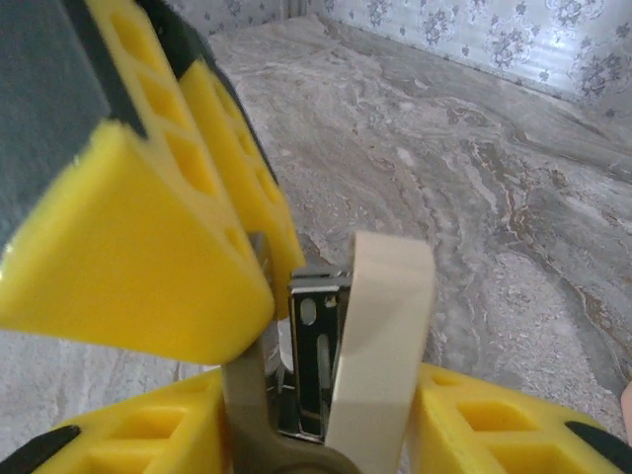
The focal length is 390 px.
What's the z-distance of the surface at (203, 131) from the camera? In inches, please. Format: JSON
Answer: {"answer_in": 3.4}
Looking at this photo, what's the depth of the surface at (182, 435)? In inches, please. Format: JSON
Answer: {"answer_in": 2.4}
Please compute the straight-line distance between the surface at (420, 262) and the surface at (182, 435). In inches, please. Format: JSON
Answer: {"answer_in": 2.0}
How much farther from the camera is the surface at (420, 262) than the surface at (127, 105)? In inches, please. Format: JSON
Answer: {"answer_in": 0.8}
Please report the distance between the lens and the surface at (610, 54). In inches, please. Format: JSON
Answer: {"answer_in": 16.9}
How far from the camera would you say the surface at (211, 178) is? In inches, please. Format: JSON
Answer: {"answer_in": 2.5}
